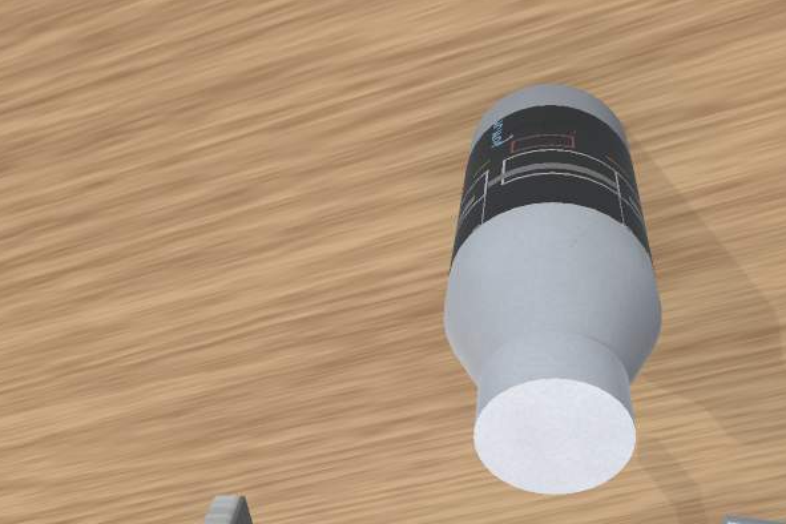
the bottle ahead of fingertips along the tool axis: 4 centimeters
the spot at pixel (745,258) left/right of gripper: right
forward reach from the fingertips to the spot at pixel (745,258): 13 centimeters
